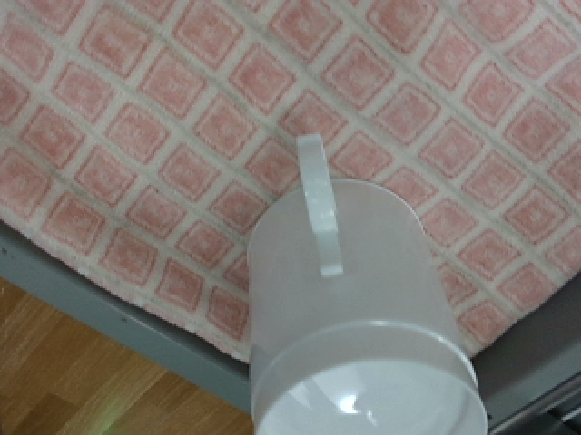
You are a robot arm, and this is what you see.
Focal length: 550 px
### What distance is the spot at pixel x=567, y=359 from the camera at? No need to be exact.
Approx. 22 centimetres

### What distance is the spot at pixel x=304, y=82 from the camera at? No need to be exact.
Approx. 18 centimetres

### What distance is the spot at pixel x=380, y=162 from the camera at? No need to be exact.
Approx. 20 centimetres

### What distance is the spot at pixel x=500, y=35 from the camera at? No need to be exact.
Approx. 18 centimetres

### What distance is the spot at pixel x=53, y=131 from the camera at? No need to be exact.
Approx. 20 centimetres

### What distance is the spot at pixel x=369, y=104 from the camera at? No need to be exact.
Approx. 18 centimetres

